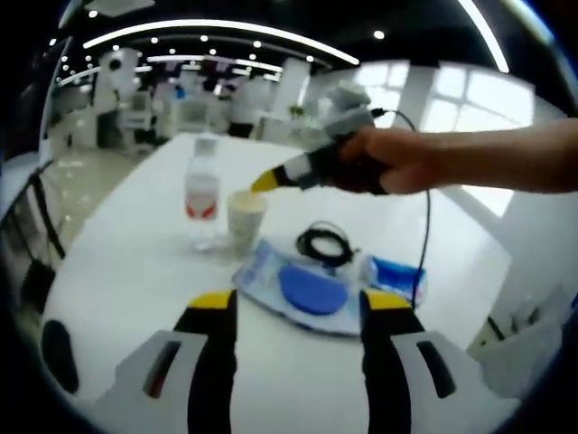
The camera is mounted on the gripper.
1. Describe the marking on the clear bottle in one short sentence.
The bottle has a red marking on its label.
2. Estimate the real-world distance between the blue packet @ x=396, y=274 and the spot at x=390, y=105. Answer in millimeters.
3600
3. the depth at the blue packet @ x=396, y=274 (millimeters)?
313
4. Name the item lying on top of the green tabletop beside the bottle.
The tabletop is white, not green; a cup.
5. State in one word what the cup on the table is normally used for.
Drinking
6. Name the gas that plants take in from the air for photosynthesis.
Carbon dioxide
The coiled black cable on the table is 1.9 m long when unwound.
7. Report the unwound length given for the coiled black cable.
The coiled black cable is 1.9 m long when unwound.
